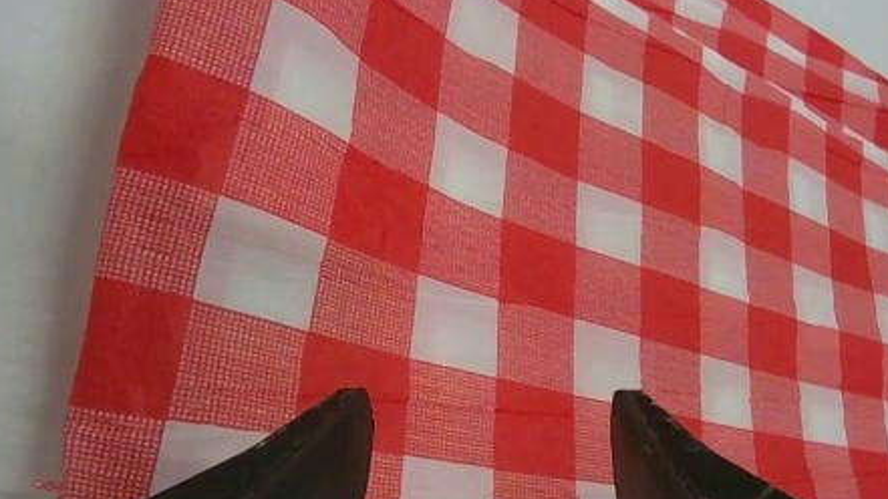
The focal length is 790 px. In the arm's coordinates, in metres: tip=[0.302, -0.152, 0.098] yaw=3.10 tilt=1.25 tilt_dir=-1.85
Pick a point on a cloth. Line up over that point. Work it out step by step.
Cloth: pixel (476, 155)
Going straight down, the gripper lands at: (344, 452)
Offset right in the picture ~ 0.038 m
Offset up in the picture ~ 0.100 m
Picture right, in the arm's axes = (cos(yaw), sin(yaw)) = (cos(3.10), sin(3.10)) = (-0.999, 0.042)
Picture up, in the arm's axes = (-sin(yaw), cos(yaw)) = (-0.042, -0.999)
Move = offset right * picture right + offset up * picture up = 0.038 * (-0.999, 0.042) + 0.100 * (-0.042, -0.999) = (-0.042, -0.098) m
New position = tip + move = (0.302, -0.152) + (-0.042, -0.098) = (0.260, -0.250) m
Length of the move = sqrt((-0.042)**2 + (-0.098)**2) = 0.107 m
Lined up to begin with (within 0.02 m)? 0.107 >= 0.02, so no
